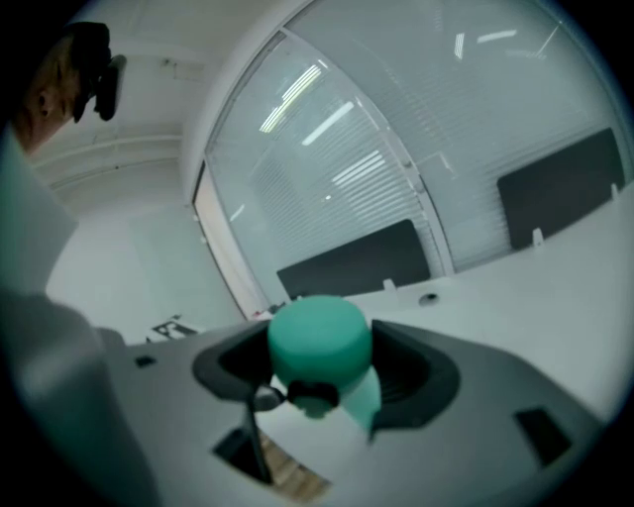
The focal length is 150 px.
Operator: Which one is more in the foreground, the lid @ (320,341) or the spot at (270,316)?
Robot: The lid @ (320,341)
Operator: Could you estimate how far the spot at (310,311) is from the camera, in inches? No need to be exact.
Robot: ~3 inches
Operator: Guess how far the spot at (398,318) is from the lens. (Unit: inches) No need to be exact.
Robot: ~16 inches
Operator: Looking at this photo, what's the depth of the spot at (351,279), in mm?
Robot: ~640 millimetres
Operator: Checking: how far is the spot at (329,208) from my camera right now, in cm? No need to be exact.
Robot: ~63 centimetres
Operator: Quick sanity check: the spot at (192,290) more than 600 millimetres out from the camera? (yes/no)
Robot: Yes
